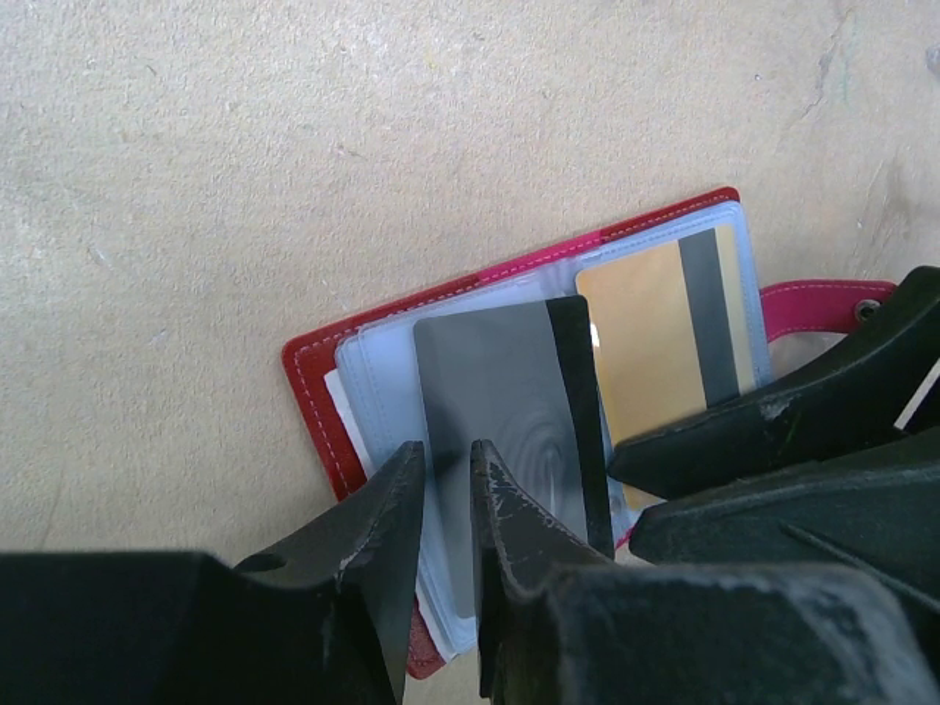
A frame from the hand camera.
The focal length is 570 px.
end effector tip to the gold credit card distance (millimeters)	87
